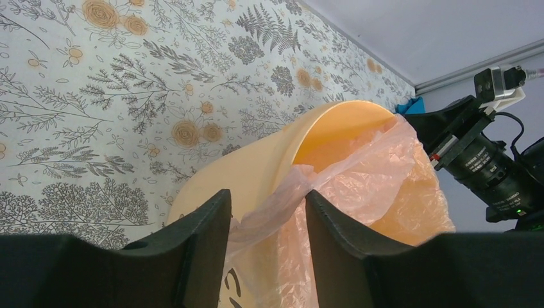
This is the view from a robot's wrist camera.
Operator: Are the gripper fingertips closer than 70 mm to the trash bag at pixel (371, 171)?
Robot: No
